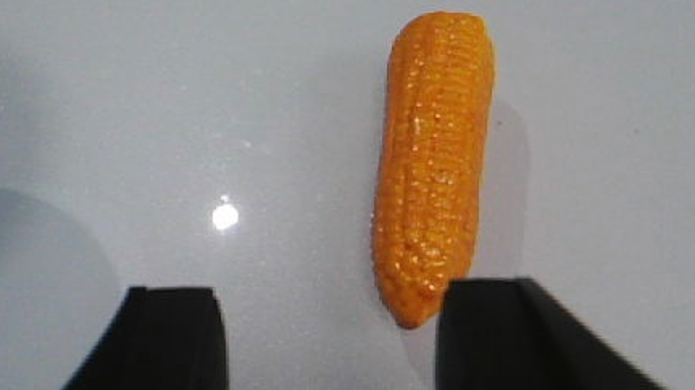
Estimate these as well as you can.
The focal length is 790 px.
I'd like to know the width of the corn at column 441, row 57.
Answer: about 3.7 cm
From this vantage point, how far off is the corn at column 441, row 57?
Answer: about 31.7 cm
